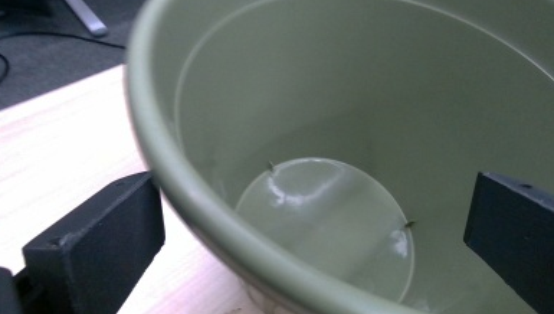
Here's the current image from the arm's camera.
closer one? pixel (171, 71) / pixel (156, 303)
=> Pixel (171, 71)
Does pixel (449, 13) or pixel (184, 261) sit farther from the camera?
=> Pixel (184, 261)
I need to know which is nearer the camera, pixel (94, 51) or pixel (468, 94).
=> Pixel (468, 94)
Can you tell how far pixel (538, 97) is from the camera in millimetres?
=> 165 mm
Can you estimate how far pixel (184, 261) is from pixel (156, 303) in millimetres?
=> 37 mm
